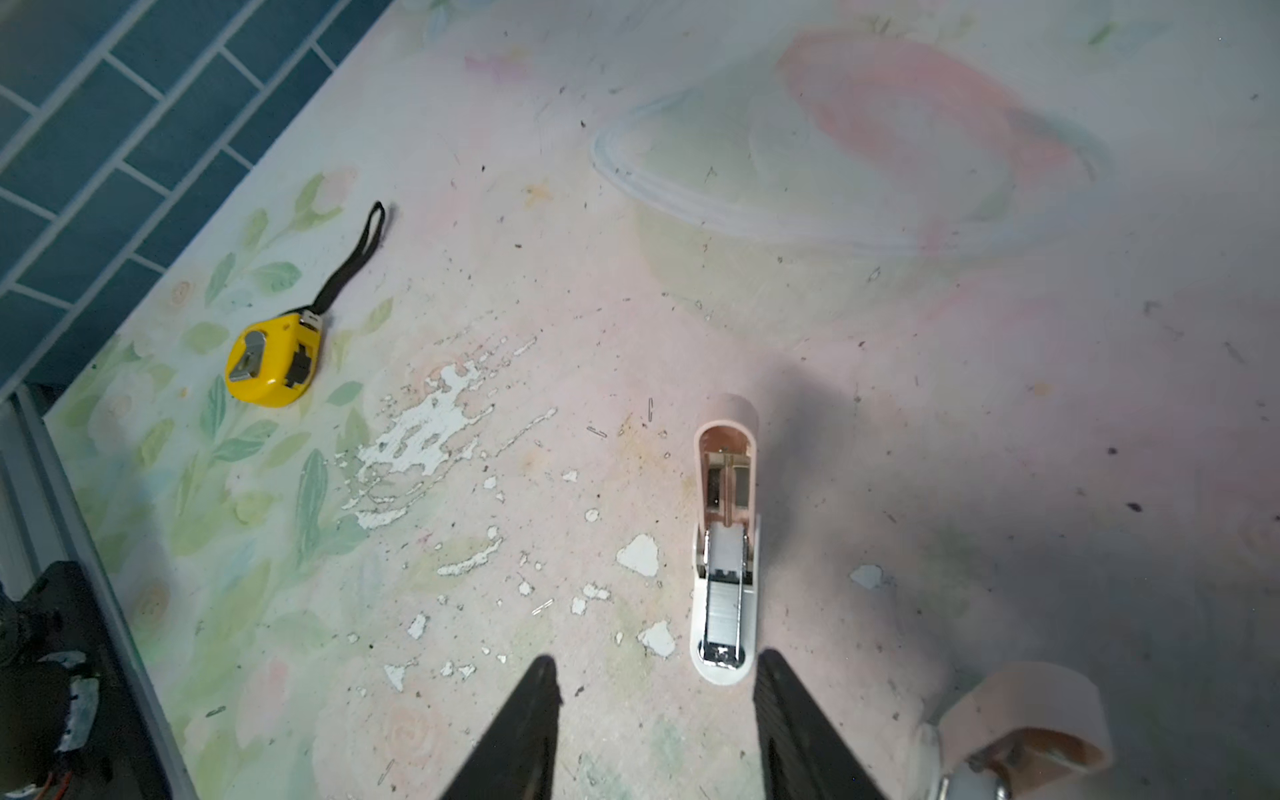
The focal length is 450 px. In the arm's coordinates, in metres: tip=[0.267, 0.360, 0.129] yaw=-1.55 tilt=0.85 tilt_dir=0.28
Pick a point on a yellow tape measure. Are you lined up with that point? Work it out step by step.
Yellow tape measure: pixel (273, 359)
Spot straight below the gripper: (713, 633)
Gap right in the image: about -0.276 m
Gap up in the image: about 0.149 m
Image right, in the arm's axes = (cos(yaw), sin(yaw)) = (cos(-1.55), sin(-1.55)) = (0.021, -1.000)
Image up, in the arm's axes = (-sin(yaw), cos(yaw)) = (1.000, 0.021)
Move = gap right * image right + gap up * image up = -0.276 * (0.021, -1.000) + 0.149 * (1.000, 0.021) = (0.143, 0.279) m
Target = tip + move = (0.267, 0.360) + (0.143, 0.279) = (0.410, 0.639) m
Distance to move = sqrt(0.143^2 + 0.279^2) = 0.314 m
Lined up (within 0.02 m)? 0.314 >= 0.02, so no
